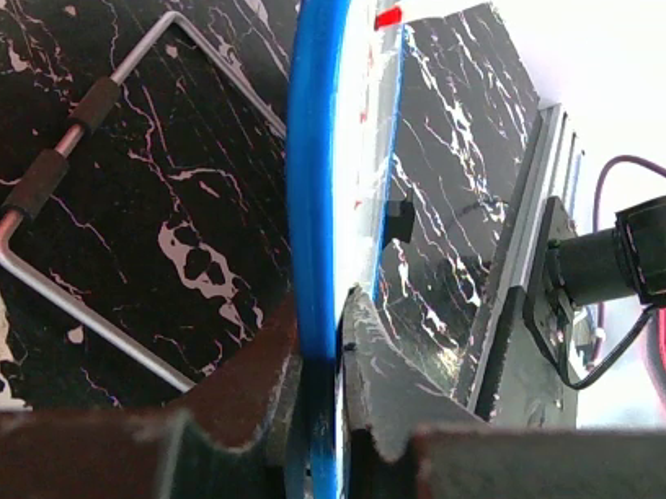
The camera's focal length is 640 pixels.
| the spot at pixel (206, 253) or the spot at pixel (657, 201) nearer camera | spot at pixel (206, 253) |
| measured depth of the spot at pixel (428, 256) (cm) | 41.9 |
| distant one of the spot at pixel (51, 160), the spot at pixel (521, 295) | spot at pixel (521, 295) |
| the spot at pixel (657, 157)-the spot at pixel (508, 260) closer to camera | spot at pixel (508, 260) |
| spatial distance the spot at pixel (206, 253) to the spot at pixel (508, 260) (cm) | 32.2 |
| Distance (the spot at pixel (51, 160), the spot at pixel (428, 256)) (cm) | 26.3 |
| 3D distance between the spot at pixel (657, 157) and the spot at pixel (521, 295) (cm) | 45.4 |
